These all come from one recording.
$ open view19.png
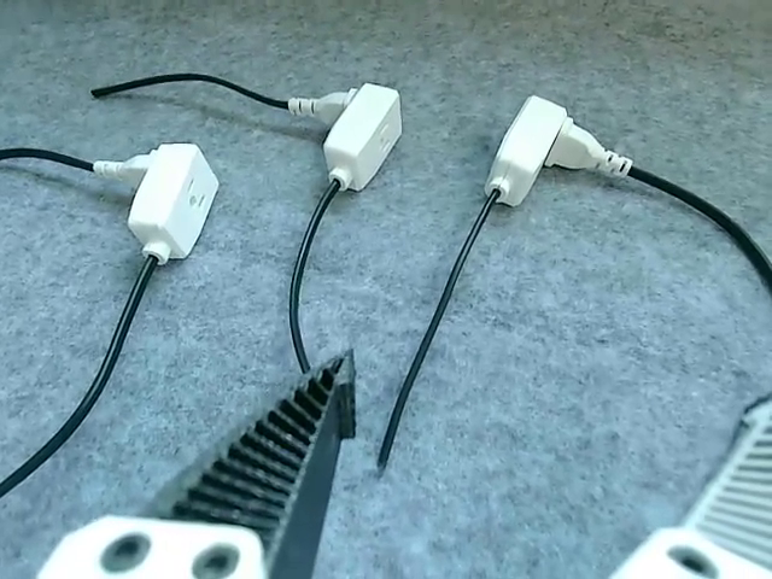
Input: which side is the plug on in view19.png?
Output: left
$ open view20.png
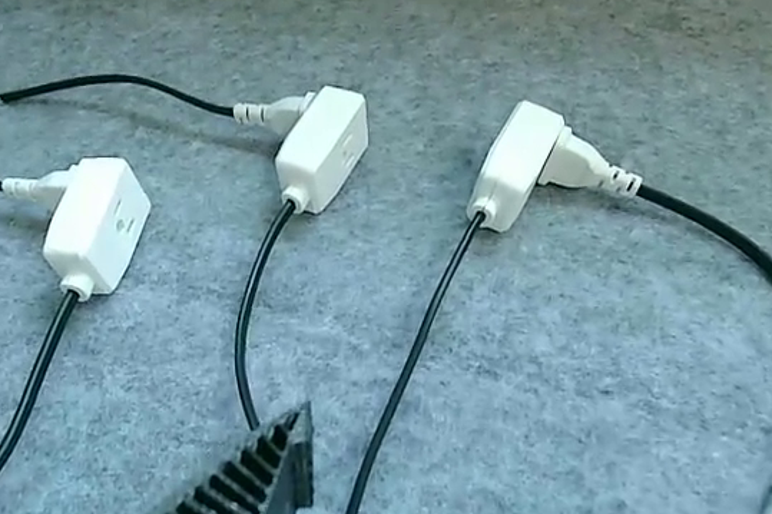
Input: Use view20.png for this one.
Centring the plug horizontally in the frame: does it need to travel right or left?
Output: right
